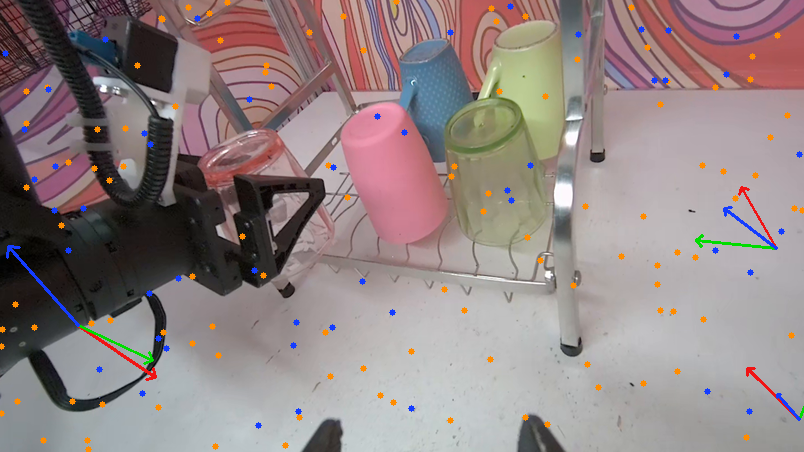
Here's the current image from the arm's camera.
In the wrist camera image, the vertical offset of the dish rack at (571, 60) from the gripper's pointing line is 2.7 inches up.
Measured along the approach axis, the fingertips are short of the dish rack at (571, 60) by 6.7 inches.
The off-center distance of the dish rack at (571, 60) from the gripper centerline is 3.4 inches right.
